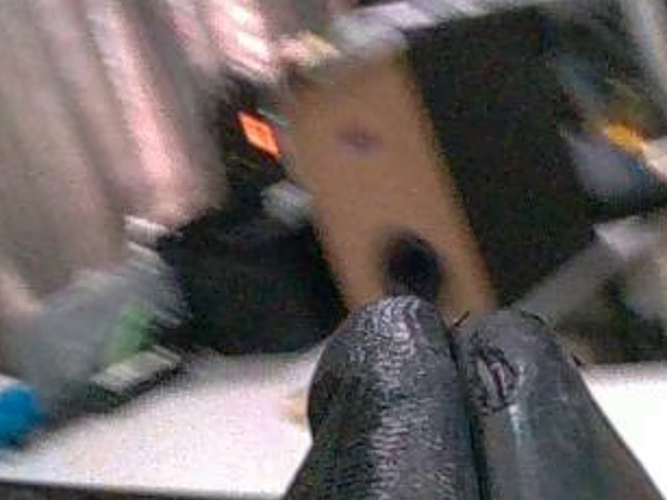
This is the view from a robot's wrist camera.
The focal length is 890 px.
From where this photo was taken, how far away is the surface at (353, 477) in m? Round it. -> Close to 0.06 meters.
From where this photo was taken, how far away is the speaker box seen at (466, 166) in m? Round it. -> Close to 0.93 meters.
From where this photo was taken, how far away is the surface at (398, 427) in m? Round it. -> Close to 0.07 meters.
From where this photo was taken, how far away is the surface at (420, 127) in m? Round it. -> Close to 0.92 meters.
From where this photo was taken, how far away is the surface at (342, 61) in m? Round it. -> Close to 0.96 meters.
